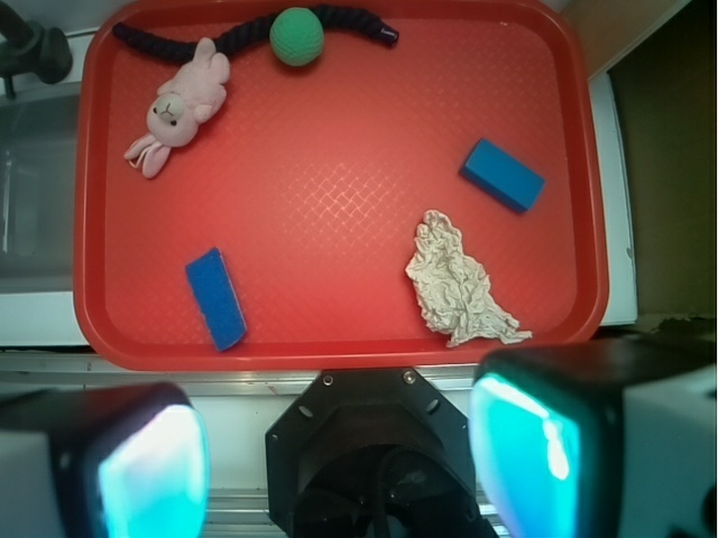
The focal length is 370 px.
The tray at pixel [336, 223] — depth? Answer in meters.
Roughly 0.297 meters.
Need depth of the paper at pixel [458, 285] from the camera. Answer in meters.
About 0.278 meters.
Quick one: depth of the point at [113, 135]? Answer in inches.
11.9 inches, roughly.
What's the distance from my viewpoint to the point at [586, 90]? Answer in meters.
It's about 0.300 meters away.
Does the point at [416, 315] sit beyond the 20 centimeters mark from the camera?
Yes
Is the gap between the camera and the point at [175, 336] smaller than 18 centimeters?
No
